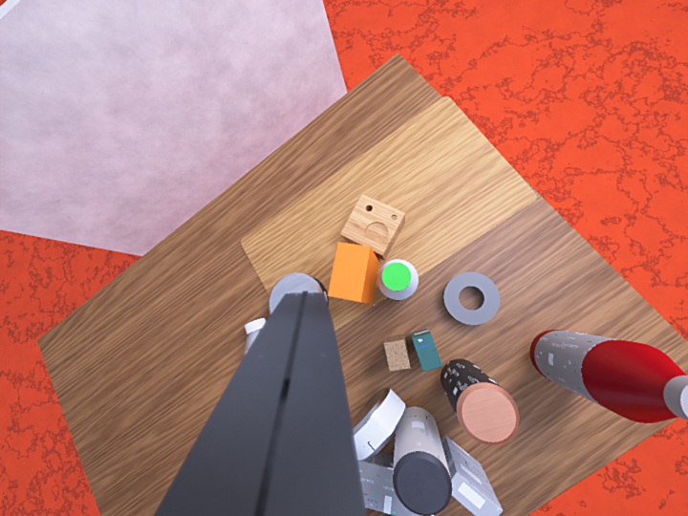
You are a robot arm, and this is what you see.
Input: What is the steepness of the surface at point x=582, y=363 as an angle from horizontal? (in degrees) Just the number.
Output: 90
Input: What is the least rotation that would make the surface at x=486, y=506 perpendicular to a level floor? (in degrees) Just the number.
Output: 89
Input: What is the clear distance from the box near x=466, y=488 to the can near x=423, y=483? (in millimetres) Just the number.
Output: 8
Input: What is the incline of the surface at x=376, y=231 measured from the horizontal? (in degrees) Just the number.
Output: 0
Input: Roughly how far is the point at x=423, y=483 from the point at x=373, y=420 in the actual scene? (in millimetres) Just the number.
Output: 78
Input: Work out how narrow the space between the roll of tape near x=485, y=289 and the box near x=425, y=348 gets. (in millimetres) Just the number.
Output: 36
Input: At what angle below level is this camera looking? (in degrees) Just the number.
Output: 75
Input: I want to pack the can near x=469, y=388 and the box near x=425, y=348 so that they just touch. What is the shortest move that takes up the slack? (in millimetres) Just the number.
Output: 14
